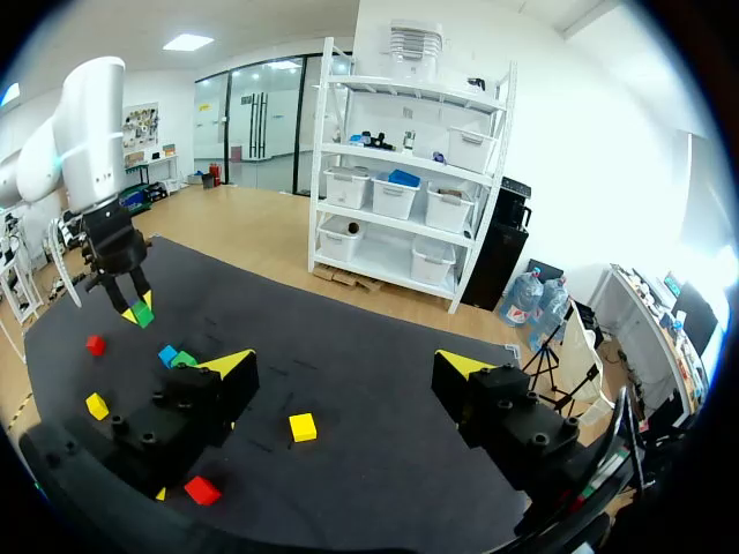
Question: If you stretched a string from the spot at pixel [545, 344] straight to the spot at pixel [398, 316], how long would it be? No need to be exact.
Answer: 97 centimetres

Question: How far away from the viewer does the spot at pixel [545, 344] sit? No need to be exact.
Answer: 95 centimetres

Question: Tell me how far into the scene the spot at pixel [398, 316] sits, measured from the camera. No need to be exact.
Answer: 161 centimetres

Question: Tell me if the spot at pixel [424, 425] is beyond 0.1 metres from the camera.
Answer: yes

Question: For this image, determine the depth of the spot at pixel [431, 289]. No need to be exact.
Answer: 167 centimetres

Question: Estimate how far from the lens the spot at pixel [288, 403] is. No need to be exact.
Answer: 32 centimetres

